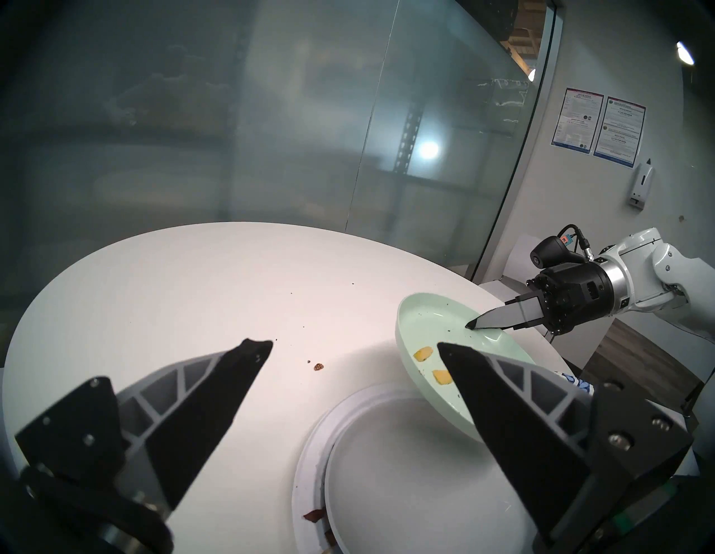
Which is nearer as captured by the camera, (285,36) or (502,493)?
(502,493)

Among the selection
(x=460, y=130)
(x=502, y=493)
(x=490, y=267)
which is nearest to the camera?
(x=502, y=493)

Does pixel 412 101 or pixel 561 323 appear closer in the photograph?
pixel 561 323

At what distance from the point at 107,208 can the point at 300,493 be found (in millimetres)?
833

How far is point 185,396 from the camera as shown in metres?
0.06

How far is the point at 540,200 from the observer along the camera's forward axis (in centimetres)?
174.2

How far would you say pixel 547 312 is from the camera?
29.3 cm

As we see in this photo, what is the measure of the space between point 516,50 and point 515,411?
1.97m

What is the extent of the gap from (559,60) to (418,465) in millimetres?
2383

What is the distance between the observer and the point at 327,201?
1032 mm

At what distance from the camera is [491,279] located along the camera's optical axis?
2.11 metres

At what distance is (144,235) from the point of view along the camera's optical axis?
20.65 inches

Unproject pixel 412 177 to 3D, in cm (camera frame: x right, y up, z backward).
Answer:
(26.7, 45.3, -123.5)

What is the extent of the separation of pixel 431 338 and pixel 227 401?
251 millimetres

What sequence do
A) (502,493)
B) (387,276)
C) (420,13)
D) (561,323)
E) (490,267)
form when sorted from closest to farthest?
(502,493) → (561,323) → (387,276) → (420,13) → (490,267)

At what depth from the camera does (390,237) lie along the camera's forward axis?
1.33 meters

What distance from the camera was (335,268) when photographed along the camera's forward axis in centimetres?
62.2

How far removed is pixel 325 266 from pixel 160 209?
0.52 meters

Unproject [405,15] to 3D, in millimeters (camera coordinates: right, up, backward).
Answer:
(182, 939, -826)

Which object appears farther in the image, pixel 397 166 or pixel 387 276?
pixel 397 166

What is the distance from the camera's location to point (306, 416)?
0.26 m

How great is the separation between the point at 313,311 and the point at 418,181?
3.411 feet

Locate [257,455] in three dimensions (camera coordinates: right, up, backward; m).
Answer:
(-0.083, -0.153, -0.212)
